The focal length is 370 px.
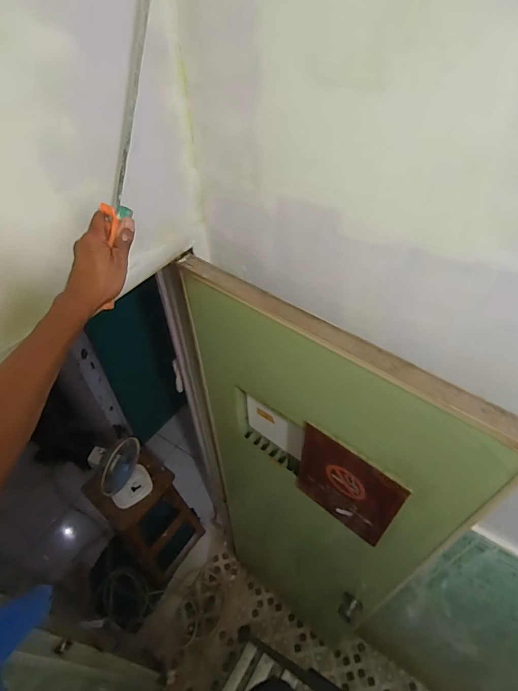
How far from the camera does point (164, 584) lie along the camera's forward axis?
2098mm

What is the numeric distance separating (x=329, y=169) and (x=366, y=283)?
18.0cm

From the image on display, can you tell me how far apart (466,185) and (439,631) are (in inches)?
56.48

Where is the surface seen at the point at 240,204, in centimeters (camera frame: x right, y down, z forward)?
(-3.2, -24.1, 64.2)

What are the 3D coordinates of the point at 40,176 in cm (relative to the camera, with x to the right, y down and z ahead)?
(-28.5, -22.1, 48.9)

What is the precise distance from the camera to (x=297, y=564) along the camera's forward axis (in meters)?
2.179

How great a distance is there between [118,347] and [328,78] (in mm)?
2300

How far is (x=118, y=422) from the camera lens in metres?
2.393

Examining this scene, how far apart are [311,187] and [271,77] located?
14.6cm

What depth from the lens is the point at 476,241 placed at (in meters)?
0.464

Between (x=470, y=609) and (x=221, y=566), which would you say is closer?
(x=470, y=609)

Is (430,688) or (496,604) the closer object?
(496,604)

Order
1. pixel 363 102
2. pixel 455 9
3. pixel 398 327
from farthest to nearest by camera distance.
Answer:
pixel 398 327, pixel 363 102, pixel 455 9

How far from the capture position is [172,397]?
9.136 feet

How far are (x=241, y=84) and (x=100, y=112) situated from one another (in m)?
0.194

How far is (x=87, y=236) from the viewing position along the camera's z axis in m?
0.472

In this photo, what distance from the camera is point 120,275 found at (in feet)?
1.587

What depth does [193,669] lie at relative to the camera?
187.1 cm

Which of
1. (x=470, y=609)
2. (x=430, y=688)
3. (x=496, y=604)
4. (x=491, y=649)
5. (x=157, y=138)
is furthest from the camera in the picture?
(x=430, y=688)

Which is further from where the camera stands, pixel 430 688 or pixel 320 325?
pixel 430 688

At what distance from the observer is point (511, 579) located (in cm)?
84.4

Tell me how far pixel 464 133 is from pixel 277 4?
26.5 cm

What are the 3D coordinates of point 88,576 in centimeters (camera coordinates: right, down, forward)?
(-101.0, 137.1, 222.1)
